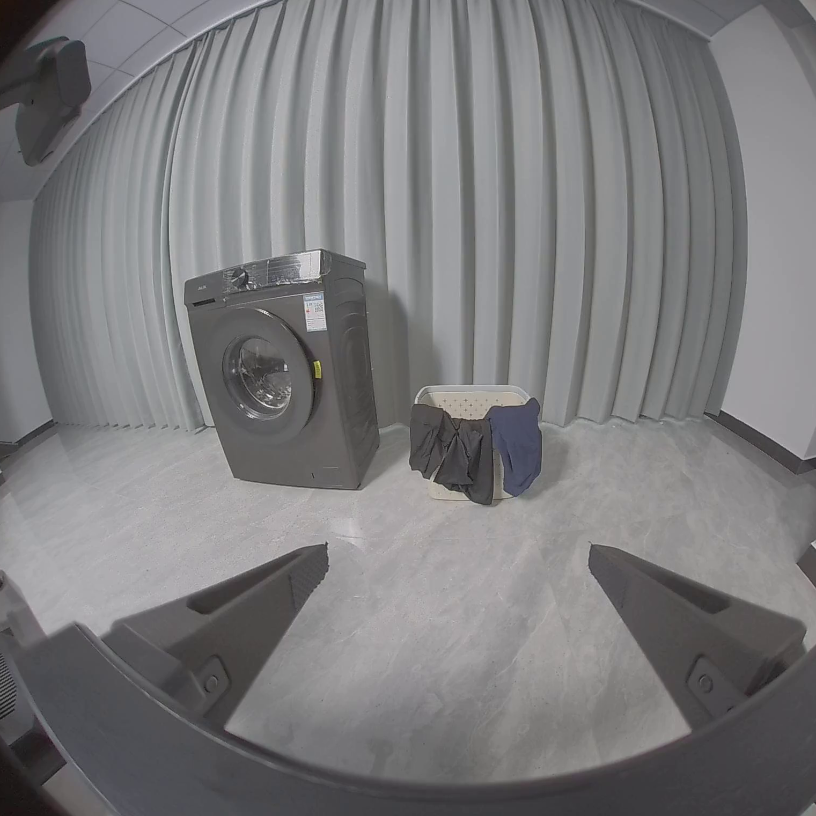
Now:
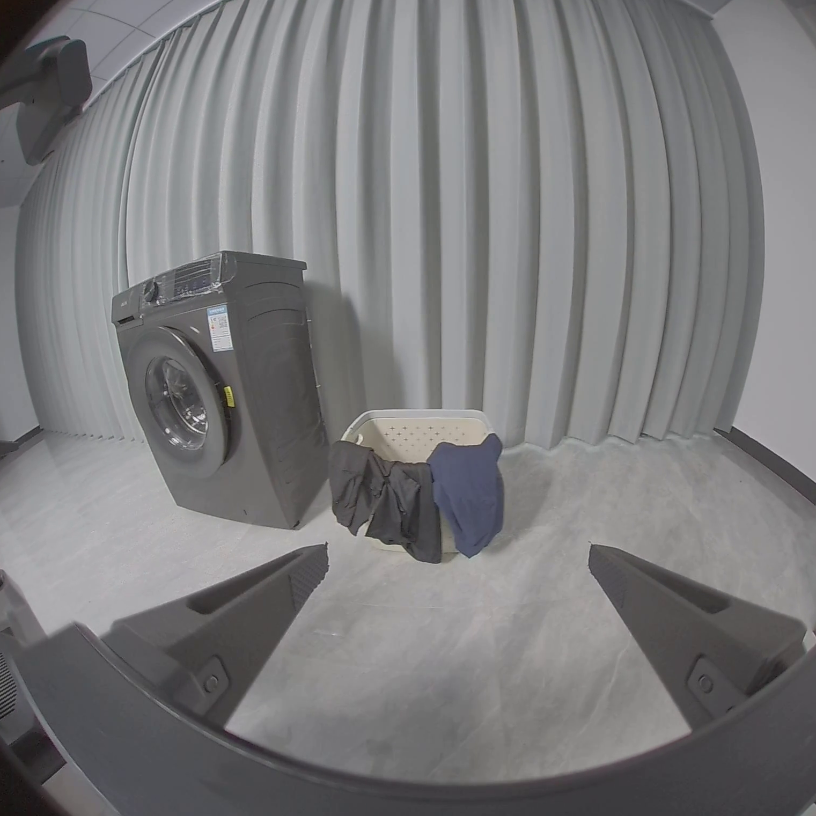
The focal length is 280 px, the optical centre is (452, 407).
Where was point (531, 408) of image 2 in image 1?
[548, 390]
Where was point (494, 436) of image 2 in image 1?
[533, 399]
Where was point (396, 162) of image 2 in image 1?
[438, 180]
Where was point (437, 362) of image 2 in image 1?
[471, 351]
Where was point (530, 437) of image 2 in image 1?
[547, 417]
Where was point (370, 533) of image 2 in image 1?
[438, 478]
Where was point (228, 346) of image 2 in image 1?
[322, 327]
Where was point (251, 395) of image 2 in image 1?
[336, 369]
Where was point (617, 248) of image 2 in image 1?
[619, 257]
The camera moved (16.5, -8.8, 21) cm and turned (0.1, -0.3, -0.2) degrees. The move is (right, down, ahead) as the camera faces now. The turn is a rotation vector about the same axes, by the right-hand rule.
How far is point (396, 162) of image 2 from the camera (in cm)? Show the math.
Match in image 1: (438, 180)
Lens distortion: too large to triangulate
Depth ≈ 86.5 cm
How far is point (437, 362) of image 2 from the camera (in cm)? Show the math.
Match in image 1: (471, 351)
Lens distortion: small
Without the rotation = (471, 351) rotated by (-0.1, 0.3, 0.2) degrees = (473, 352)
Disparity in x = 473 − 437 = 36 px
Pixels from centre = 473 − 452 = 21 px
Depth = (focal length × move right − pixels from centre × move ahead) / disparity = (280 × 16.5 − 21 × 21) / 36 = (4620 − 441) / 36 = 4179 / 36 = 116.1 cm
